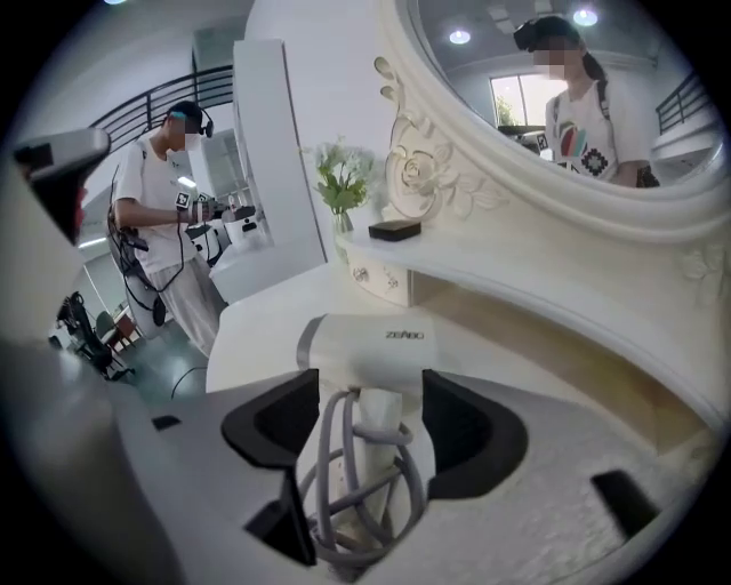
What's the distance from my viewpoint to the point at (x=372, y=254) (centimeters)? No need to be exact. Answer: The point at (x=372, y=254) sits about 24 cm away.
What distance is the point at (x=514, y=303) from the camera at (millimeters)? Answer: The depth is 116 mm.
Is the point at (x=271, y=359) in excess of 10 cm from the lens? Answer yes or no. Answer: Yes
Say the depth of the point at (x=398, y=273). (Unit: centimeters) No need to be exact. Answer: Approximately 24 cm.
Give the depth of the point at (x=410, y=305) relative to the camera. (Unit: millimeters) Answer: Depth: 258 mm.
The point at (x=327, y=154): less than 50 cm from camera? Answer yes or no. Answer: Yes
